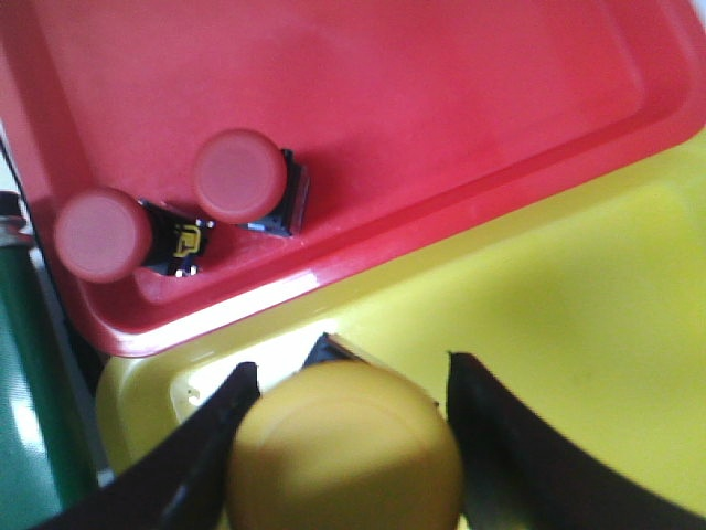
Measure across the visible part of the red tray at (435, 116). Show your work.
Actual size ≈ 27.0 cm
Edge pixels: (23, 178), (590, 178)
Size in the image = 590 − 23 = 567 px
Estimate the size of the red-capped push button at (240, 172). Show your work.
Actual size ≈ 3.7 cm
Edge pixels: (240, 129), (240, 223)
Size in the image = 223 − 129 = 94 px
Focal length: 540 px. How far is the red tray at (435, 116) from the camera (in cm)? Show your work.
Distance = focal length × actual size / size in the image = 540 × 27.0 / 567 = 25.7 cm
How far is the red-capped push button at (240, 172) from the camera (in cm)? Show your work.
Distance = focal length × actual size / size in the image = 540 × 3.7 / 94 = 21.3 cm
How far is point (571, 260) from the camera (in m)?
0.277
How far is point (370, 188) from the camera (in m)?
0.286
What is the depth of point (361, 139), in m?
0.288
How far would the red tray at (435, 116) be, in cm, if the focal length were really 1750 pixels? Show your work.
Distance = focal length × actual size / size in the image = 1750 × 27.0 / 567 = 83.3 cm
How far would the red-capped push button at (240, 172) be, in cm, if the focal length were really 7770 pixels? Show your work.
Distance = focal length × actual size / size in the image = 7770 × 3.7 / 94 = 305.8 cm
